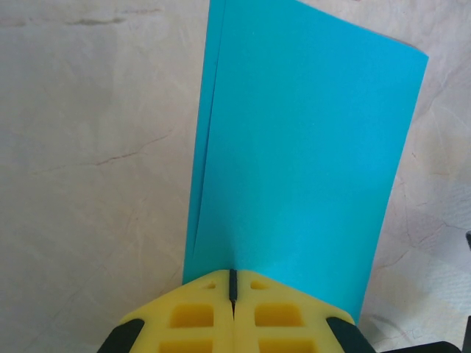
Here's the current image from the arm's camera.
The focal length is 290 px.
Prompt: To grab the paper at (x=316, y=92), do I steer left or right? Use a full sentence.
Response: The side of the gripper that the paper at (x=316, y=92) is on is the right.

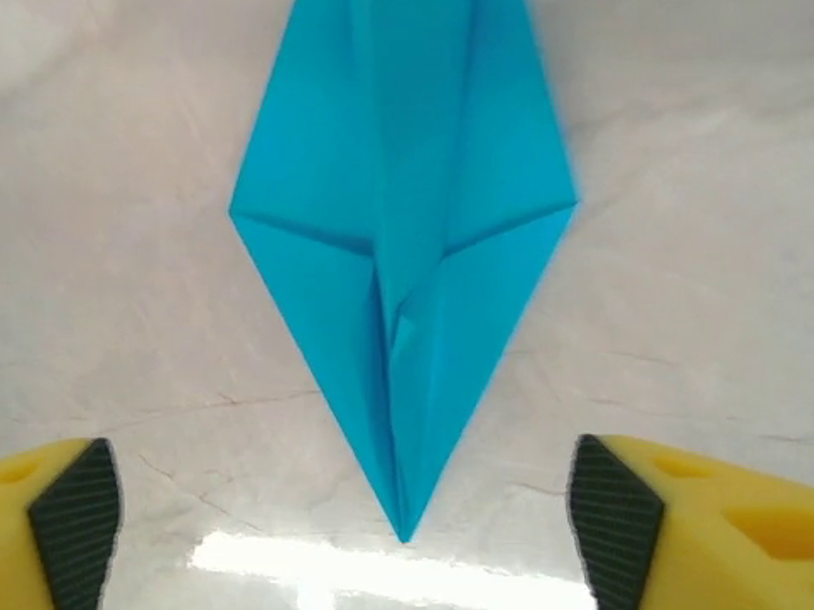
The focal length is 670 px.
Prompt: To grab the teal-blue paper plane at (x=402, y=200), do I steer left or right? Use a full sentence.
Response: The side of the gripper that the teal-blue paper plane at (x=402, y=200) is on is the right.

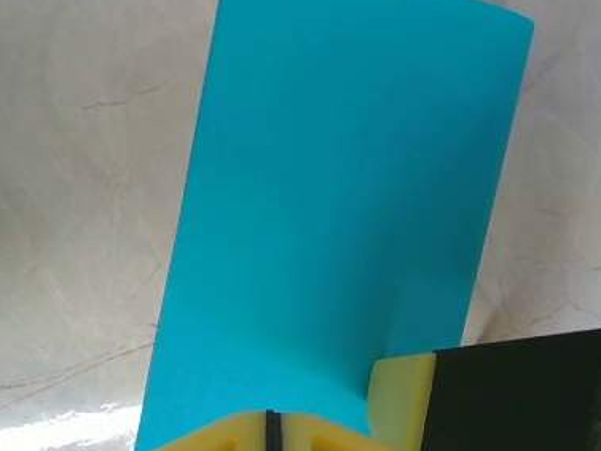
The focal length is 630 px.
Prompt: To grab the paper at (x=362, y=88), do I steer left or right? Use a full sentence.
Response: The side of the gripper that the paper at (x=362, y=88) is on is the right.

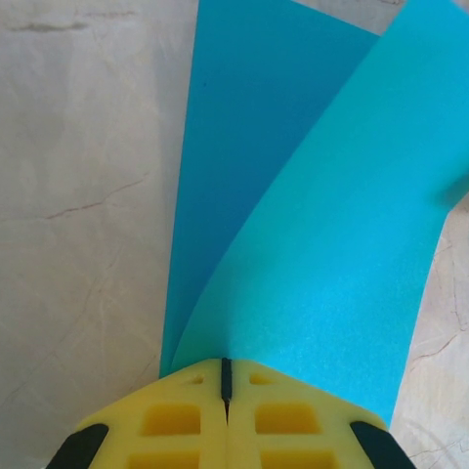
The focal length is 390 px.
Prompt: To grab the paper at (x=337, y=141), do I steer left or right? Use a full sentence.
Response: The side of the gripper that the paper at (x=337, y=141) is on is the right.

